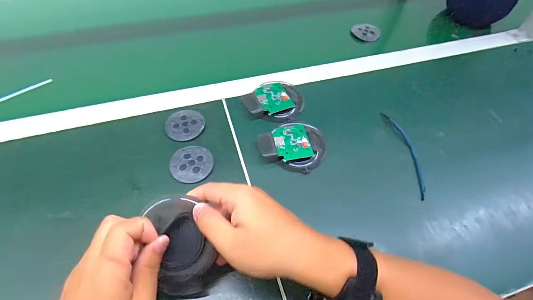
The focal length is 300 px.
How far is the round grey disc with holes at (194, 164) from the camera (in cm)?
43.8
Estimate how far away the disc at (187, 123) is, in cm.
47.9
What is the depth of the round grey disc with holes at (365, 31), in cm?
63.3
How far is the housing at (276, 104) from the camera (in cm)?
50.4
